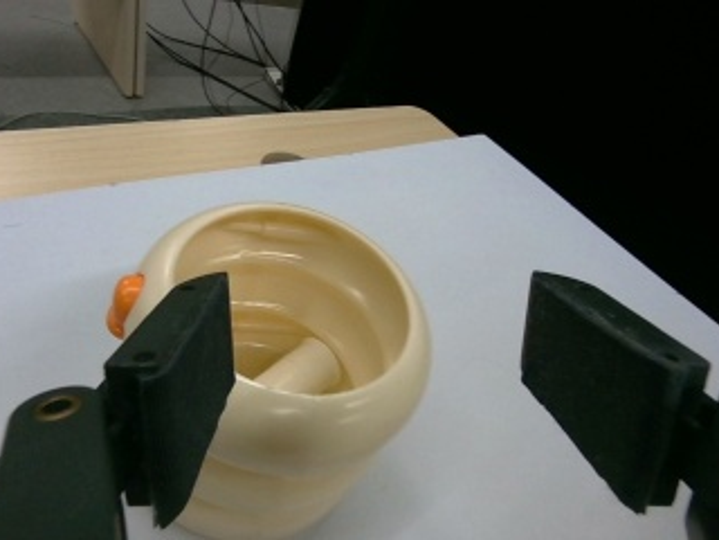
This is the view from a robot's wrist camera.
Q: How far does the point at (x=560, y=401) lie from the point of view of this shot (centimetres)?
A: About 9.1 centimetres
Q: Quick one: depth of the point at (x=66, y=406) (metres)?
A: About 0.065 metres
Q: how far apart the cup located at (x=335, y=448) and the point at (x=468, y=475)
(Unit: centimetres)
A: About 14.2 centimetres
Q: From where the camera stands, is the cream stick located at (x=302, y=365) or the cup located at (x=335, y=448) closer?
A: The cup
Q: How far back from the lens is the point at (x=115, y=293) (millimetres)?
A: About 144 millimetres
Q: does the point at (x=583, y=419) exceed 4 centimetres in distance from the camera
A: Yes
